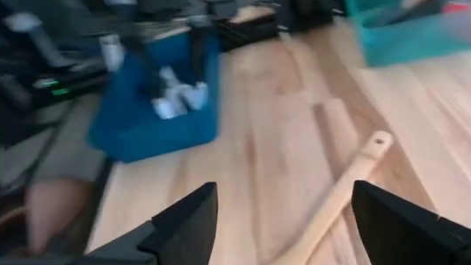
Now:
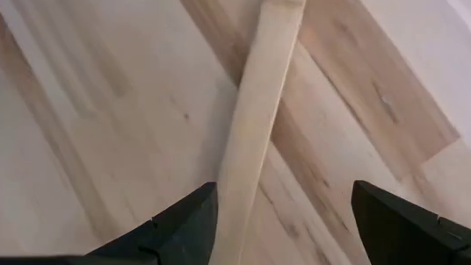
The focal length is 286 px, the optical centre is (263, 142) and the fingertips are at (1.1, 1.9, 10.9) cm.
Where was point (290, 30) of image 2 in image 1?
[367, 168]
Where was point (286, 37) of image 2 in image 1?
[363, 171]
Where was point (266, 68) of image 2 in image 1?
[349, 180]
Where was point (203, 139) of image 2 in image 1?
[311, 201]
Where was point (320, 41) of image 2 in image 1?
[382, 178]
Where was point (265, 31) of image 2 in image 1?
[354, 165]
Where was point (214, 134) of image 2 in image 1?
[317, 200]
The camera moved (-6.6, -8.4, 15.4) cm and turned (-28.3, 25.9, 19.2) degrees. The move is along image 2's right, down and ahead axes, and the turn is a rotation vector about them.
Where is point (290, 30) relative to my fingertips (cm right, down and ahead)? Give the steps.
Same point in image 1: (367, 168)
Lens distortion: small
Corrected for the turn = (367, 168) rotated by (28.3, -25.9, -19.2) degrees = (214, 7)
Disparity in x = 214 − 290 = -76 px
Pixels from centre = 214 − 263 = -49 px
Depth = (focal length × move right − pixels from centre × move ahead) / disparity = (286 × (-6.6) − (-49) × 15.4) / (-76) = (-1887.6 − (-754.6)) / (-76) = -1133 / (-76) = 14.9 cm
Right of the camera = (x − centre x) × depth / focal length = (290 − 263) × 14.9 / 286 = 1.4 cm
Down from the camera = (y − centre y) × depth / focal length = (30 − 142) × 14.9 / 286 = -5.8 cm
Offset = (right, down, depth) − fingertips = (1.4, -5.8, 14.9) − (1.1, 1.9, 10.9) = (0.3, -7.7, 4.0) cm
If I closed now, would that point be between the fingertips? no
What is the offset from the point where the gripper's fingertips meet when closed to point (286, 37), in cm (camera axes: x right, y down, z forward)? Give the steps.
Same point in image 1: (363, 171)
Lens distortion: small
Corrected for the turn = (363, 171) rotated by (28.3, -25.9, -19.2) degrees = (211, 11)
Disparity in x = 211 − 286 = -75 px
Pixels from centre = 211 − 263 = -52 px
Depth = (focal length × move right − pixels from centre × move ahead) / disparity = (286 × (-6.6) − (-52) × 15.4) / (-75) = (-1887.6 − (-800.8)) / (-75) = -1086.8 / (-75) = 14.5 cm
Right of the camera = (x − centre x) × depth / focal length = (286 − 263) × 14.5 / 286 = 1.2 cm
Down from the camera = (y − centre y) × depth / focal length = (37 − 142) × 14.5 / 286 = -5.3 cm
Offset = (right, down, depth) − fingertips = (1.2, -5.3, 14.5) − (1.1, 1.9, 10.9) = (0.1, -7.2, 3.6) cm
If I closed now, would that point be between the fingertips? no
